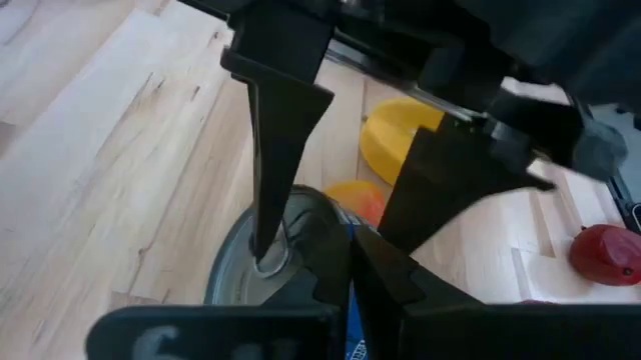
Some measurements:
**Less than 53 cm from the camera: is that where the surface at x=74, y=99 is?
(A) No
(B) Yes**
(B) Yes

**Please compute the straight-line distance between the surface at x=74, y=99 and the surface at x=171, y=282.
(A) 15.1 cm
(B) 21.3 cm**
(A) 15.1 cm

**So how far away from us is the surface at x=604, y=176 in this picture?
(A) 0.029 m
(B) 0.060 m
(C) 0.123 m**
(C) 0.123 m

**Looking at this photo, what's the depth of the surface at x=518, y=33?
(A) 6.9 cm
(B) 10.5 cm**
(A) 6.9 cm

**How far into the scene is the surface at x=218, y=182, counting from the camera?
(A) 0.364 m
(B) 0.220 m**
(B) 0.220 m

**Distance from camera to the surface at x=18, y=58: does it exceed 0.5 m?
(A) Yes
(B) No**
(B) No

